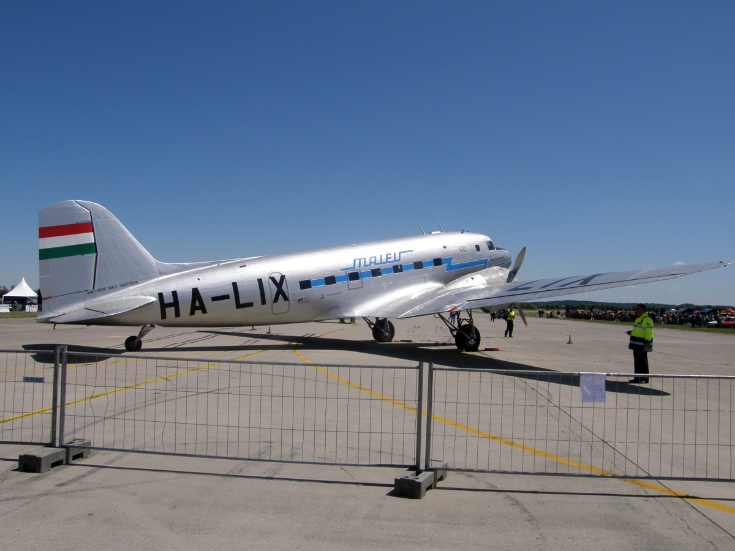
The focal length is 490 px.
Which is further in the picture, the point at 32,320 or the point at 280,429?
the point at 32,320

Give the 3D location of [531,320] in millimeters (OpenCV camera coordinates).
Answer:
(19339, 5314, 57625)

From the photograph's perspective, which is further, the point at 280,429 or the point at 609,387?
the point at 609,387

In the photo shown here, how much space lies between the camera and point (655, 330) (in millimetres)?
41594

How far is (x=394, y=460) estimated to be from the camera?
6.10 metres

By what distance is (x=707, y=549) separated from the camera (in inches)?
159

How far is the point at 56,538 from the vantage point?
4062 mm

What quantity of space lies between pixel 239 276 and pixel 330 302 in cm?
371

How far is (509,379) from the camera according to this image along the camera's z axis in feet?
40.1

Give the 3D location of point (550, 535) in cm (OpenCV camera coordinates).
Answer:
(160, 227, 427)

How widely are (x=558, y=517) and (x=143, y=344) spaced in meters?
19.7

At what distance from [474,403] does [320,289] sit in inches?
403

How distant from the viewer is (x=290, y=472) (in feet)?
18.4

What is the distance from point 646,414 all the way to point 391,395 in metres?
4.62

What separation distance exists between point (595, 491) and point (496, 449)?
1434mm

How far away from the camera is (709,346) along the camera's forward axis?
24.5 metres

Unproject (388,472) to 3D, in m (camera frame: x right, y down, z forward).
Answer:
(0.25, 2.30, 5.68)

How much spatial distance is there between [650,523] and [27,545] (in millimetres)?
5382

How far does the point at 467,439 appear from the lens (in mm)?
6867

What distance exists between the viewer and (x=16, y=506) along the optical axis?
4645 mm

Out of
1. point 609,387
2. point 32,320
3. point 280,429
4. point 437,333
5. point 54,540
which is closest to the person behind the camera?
point 54,540

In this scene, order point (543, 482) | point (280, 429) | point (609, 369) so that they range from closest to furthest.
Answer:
point (543, 482) < point (280, 429) < point (609, 369)

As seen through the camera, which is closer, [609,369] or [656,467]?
[656,467]
